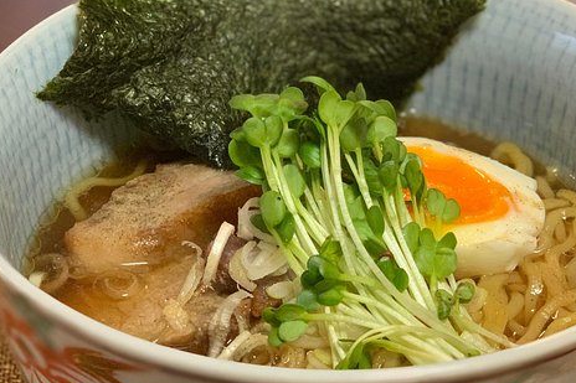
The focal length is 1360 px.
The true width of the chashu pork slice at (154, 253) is 4.4 cm.
